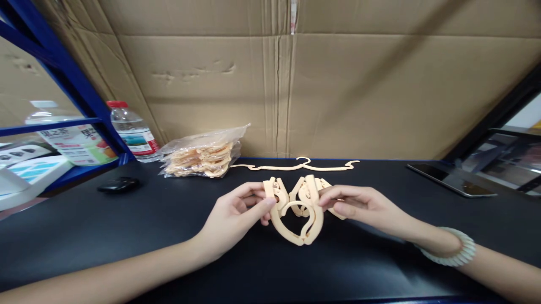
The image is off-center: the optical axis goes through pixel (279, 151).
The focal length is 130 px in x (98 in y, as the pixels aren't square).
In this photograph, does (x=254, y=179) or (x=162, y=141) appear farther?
(x=162, y=141)

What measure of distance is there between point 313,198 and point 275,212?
0.06 metres

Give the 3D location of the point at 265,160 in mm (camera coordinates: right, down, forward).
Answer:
(-54, 43, 501)

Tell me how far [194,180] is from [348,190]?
36.9cm

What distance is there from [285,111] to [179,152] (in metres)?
0.31

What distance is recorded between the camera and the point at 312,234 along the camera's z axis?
19.6 centimetres

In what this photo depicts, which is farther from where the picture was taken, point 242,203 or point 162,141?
point 162,141

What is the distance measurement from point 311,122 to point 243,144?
24.9 centimetres

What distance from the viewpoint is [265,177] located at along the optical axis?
394 millimetres

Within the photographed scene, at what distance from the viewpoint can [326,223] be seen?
0.24 m

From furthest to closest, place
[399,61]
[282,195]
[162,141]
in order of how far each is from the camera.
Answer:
[162,141]
[399,61]
[282,195]

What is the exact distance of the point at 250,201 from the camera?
215mm

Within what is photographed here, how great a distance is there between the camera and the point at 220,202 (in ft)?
0.59

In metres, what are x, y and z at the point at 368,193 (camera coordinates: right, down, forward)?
(0.122, 0.077, 0.186)

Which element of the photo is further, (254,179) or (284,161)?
(284,161)

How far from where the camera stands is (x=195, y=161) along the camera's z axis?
1.205 feet

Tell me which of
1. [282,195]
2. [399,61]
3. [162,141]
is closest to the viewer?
[282,195]

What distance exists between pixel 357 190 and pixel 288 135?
298 mm

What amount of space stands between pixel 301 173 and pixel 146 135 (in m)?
0.48

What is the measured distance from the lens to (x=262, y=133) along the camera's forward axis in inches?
17.61

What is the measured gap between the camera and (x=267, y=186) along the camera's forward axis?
0.655 ft

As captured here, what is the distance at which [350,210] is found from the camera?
167 mm

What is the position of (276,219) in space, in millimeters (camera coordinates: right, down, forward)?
(-5, 131, 195)
